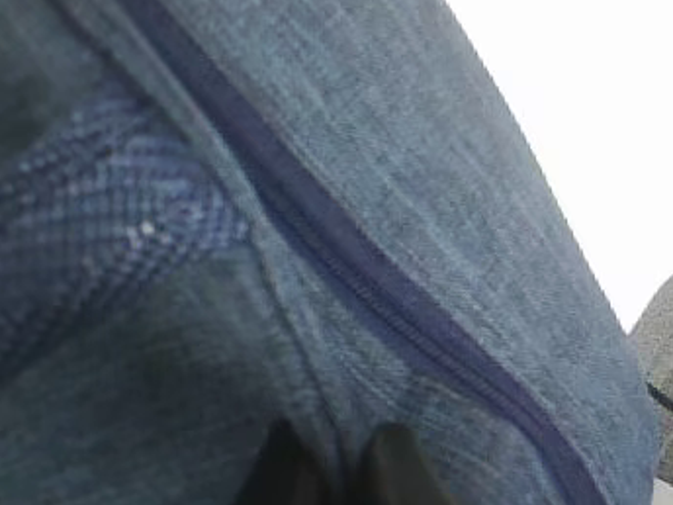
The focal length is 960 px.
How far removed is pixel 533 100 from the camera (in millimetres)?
404

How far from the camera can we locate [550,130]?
0.405 m

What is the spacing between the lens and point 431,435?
0.113 metres

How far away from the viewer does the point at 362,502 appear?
10.7 centimetres

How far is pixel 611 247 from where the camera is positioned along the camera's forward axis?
41.0cm

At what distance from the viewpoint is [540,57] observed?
0.406 m

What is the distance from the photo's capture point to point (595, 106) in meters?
0.413
